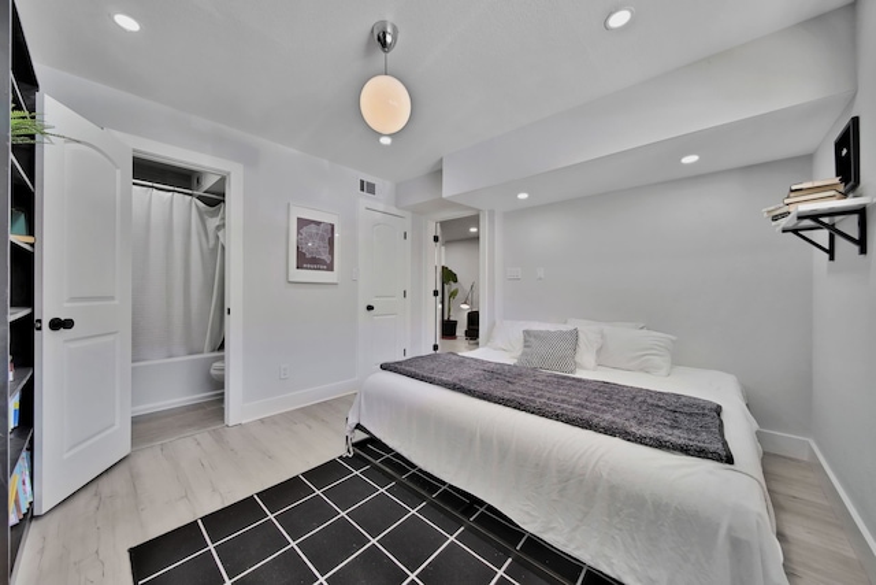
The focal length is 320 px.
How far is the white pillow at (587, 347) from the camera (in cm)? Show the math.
Edge pixels: (589, 326), (588, 369)
Actual size: about 33.3 cm
Apparent size = sqrt((589 - 588)^2 + (369 - 326)^2) = 43 px
Distance from the camera = focal length * actual size / apparent size = 320 * 33.3 / 43 = 247.8 cm
